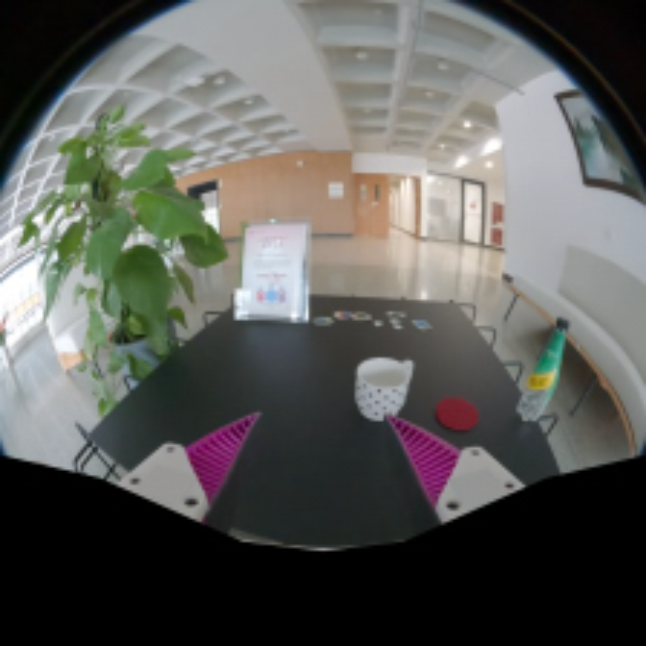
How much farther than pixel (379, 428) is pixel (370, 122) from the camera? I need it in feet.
12
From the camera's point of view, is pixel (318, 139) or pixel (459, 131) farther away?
pixel (318, 139)
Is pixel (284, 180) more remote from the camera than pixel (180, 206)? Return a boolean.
true
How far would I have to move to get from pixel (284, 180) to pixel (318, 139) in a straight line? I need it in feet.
6
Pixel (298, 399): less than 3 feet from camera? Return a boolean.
true
